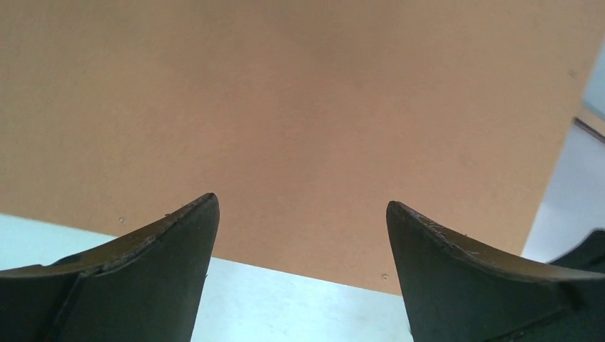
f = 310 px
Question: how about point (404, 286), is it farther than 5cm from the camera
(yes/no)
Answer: yes

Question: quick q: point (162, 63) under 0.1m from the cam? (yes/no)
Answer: no

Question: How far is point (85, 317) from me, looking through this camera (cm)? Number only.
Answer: 6.1

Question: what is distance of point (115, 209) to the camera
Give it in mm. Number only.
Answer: 213

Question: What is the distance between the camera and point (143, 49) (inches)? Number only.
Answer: 8.1

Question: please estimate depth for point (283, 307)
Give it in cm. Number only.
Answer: 32.1

